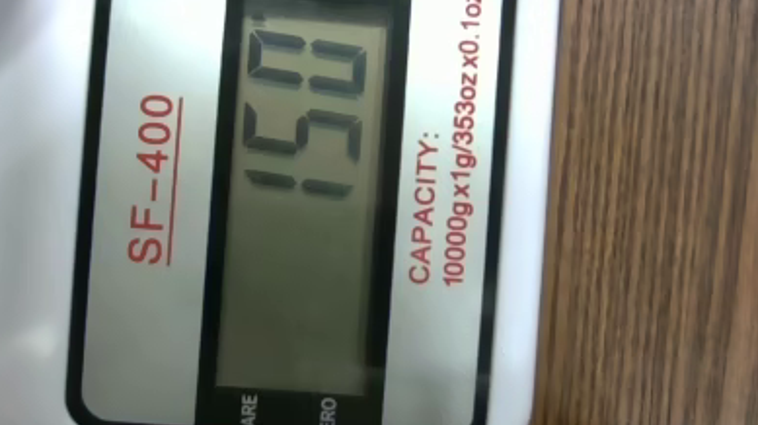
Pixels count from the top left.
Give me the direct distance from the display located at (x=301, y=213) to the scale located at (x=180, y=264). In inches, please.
I'd say 0.7in.
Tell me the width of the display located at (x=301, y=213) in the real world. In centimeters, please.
Somewhere near 1.9cm.
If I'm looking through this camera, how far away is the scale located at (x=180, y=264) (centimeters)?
Depth: 8.4cm.
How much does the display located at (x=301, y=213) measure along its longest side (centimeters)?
That's around 5.1cm.
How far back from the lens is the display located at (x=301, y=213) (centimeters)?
Estimated at 8.4cm.
